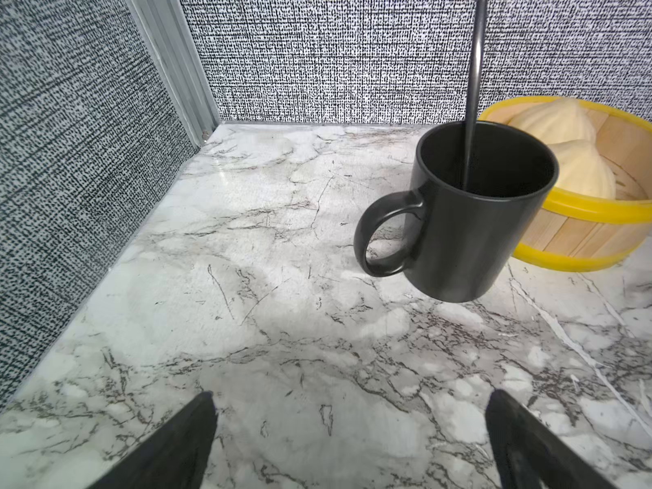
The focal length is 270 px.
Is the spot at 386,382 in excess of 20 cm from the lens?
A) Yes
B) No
B
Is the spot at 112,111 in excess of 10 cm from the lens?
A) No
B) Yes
B
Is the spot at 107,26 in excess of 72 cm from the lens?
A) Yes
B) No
B
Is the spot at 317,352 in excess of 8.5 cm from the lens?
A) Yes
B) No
A
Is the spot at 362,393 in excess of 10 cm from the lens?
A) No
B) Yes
B
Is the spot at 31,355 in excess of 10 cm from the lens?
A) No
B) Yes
B
